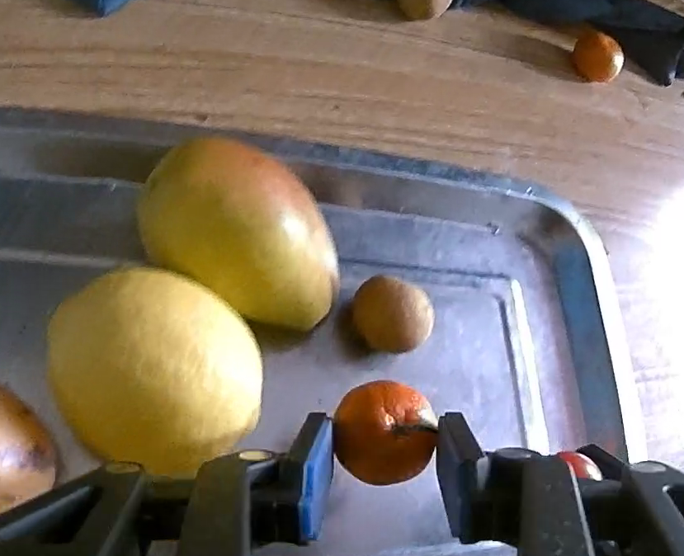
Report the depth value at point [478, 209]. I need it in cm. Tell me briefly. The camera is separated from point [478, 209] by 26.0 cm.
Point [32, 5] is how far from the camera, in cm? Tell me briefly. From the lens, point [32, 5] is about 23.6 cm away.
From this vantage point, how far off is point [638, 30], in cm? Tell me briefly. The distance from the camera to point [638, 30] is 36.7 cm.
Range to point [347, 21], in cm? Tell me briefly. Point [347, 21] has a depth from the camera of 29.4 cm.
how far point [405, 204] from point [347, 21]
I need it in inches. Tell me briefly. distance from point [405, 204] to point [347, 21] is roughly 4.4 in
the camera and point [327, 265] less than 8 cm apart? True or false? false
